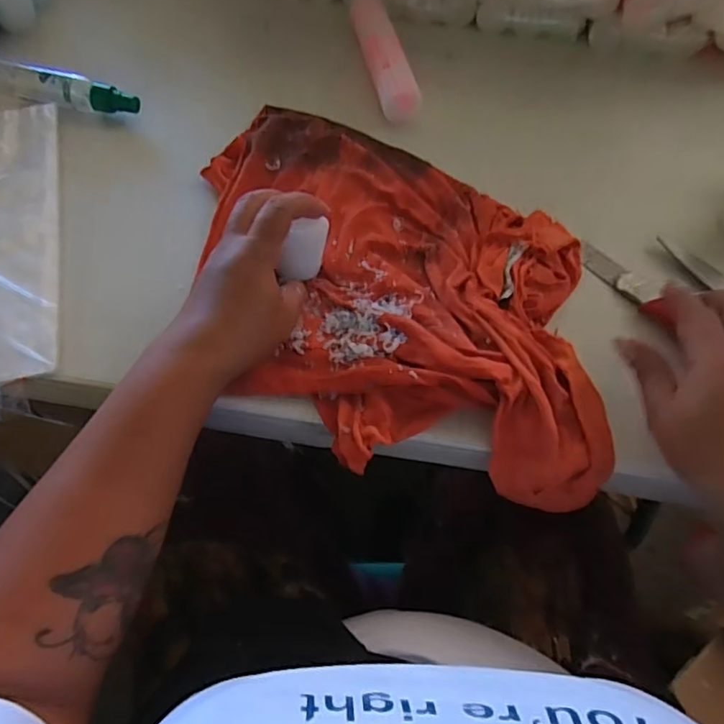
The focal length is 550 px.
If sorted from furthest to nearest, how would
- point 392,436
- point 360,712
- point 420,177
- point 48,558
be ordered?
point 420,177 > point 392,436 > point 48,558 > point 360,712

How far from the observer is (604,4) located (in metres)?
0.514

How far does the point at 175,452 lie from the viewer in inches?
12.60

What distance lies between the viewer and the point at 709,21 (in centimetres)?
50.9

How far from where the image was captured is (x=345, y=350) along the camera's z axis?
0.369m

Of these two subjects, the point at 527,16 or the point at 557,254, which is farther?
the point at 527,16

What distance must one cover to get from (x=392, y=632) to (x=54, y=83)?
50.6 centimetres

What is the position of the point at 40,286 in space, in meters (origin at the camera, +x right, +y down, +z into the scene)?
(-0.232, -0.055, 0.387)

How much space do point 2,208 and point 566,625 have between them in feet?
1.755

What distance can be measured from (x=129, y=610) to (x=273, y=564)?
0.174m

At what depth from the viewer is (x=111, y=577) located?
0.952 ft

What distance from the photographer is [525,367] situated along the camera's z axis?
35.3 cm

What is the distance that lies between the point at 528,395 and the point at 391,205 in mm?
186

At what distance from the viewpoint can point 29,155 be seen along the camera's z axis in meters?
0.441

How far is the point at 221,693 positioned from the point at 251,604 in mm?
208

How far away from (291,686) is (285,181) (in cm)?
35.3

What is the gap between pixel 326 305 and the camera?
1.299 ft

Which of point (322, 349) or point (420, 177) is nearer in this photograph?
point (322, 349)

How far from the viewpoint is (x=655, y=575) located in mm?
874

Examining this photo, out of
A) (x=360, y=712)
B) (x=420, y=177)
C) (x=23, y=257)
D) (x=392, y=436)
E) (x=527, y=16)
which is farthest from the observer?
(x=527, y=16)

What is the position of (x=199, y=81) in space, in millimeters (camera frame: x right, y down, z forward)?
(-154, -266, 513)

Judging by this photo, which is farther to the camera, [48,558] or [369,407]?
[369,407]

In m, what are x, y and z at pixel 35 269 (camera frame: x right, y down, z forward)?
(-0.239, -0.068, 0.393)
